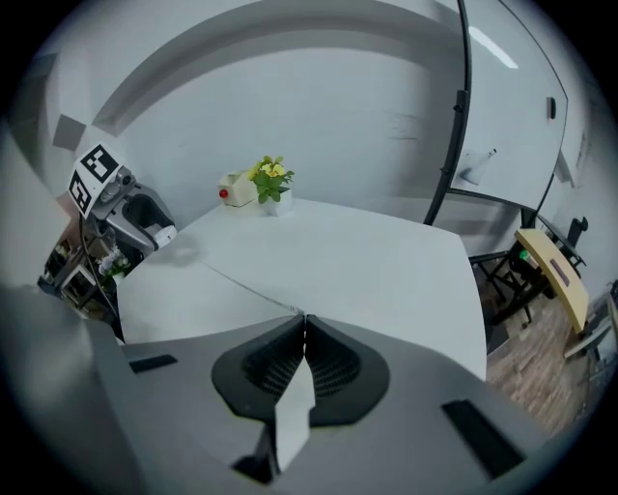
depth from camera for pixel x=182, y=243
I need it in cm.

approximately 35 centimeters

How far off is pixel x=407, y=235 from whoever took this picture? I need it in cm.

approximately 31 centimeters

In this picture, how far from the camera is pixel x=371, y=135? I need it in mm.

approximately 530 millimeters

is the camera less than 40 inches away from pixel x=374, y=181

yes

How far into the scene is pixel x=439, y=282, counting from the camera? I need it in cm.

approximately 21 centimeters

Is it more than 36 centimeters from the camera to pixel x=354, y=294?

no

